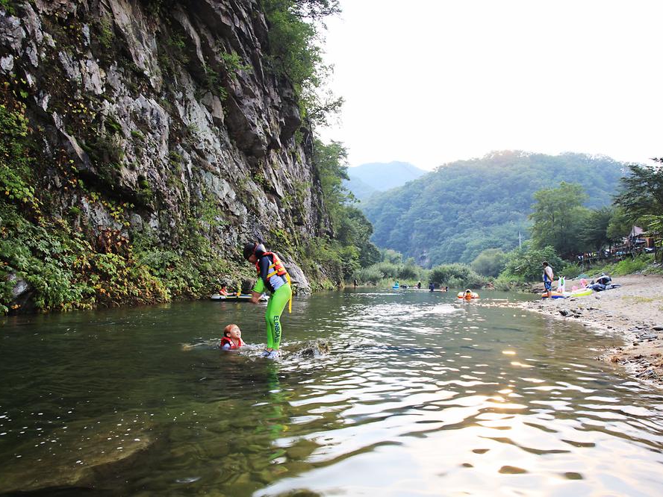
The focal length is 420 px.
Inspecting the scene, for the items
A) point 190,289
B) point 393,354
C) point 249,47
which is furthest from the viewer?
point 249,47

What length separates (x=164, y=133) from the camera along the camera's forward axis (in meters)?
21.3

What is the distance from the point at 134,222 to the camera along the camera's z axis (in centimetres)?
1773

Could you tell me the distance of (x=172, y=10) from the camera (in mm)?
24085

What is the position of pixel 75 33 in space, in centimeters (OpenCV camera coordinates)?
(-1033, -865, 1705)

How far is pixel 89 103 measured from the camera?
54.6 ft

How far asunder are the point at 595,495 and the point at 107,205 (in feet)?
57.6

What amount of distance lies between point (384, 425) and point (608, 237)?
212 ft

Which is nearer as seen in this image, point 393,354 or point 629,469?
point 629,469

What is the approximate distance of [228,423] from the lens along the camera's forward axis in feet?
14.0

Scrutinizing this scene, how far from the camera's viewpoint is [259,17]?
3167 cm

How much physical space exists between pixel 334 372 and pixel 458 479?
12.1 ft

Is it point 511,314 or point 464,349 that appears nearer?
point 464,349

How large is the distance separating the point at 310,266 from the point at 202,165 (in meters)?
15.2

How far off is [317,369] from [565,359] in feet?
15.2

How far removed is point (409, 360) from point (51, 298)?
35.3ft

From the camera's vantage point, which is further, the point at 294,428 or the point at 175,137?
the point at 175,137

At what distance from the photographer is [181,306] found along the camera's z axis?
16372 mm

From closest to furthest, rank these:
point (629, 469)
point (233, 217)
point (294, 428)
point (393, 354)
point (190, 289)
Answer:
point (629, 469) → point (294, 428) → point (393, 354) → point (190, 289) → point (233, 217)

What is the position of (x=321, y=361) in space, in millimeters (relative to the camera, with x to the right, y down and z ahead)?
(-181, 2055, 7561)

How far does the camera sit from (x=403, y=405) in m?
5.01

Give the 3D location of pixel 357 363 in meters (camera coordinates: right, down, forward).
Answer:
(0.46, 2.06, 7.45)

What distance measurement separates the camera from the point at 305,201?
1632 inches
